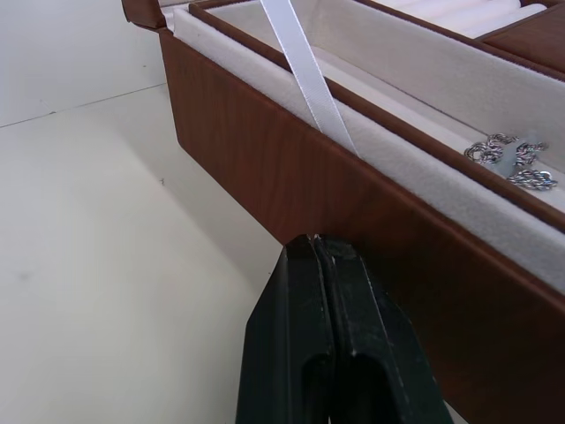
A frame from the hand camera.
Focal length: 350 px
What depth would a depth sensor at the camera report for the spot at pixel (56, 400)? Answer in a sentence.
From where the picture was taken, the spot at pixel (56, 400) is about 3.3 inches away.

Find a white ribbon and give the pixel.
(308, 80)

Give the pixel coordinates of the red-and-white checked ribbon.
The camera can't see the red-and-white checked ribbon from here.

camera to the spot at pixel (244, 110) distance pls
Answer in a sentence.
From where the picture was taken, the spot at pixel (244, 110) is about 4.1 inches away.

